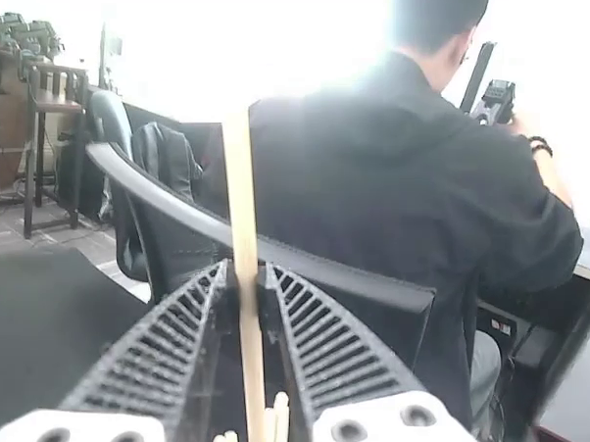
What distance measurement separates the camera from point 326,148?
0.477m

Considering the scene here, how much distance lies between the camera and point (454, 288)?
0.481 metres

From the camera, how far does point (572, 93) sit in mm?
1267

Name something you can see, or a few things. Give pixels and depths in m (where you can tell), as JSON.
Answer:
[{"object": "office chair", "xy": [299, 267]}, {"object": "wooden chopstick", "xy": [241, 213], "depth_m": 0.131}]

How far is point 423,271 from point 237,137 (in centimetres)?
38.1

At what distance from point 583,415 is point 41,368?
4.487 ft

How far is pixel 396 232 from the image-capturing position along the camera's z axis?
0.463m

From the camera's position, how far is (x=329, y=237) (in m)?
0.473

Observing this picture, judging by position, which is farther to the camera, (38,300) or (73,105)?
(73,105)

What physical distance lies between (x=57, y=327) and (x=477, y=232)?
18.39 inches

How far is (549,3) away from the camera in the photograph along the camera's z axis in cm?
123.2

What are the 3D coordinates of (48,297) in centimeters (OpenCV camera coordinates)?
(-30.2, 9.4, 54.2)

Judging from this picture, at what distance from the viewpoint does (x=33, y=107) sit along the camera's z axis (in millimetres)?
1688

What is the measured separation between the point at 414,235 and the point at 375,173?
7.5cm

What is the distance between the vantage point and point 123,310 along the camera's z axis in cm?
55.5

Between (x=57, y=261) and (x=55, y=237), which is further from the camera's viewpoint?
(x=55, y=237)

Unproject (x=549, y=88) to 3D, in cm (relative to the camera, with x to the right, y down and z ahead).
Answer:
(72.3, -37.7, 128.5)

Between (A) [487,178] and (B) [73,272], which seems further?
(B) [73,272]
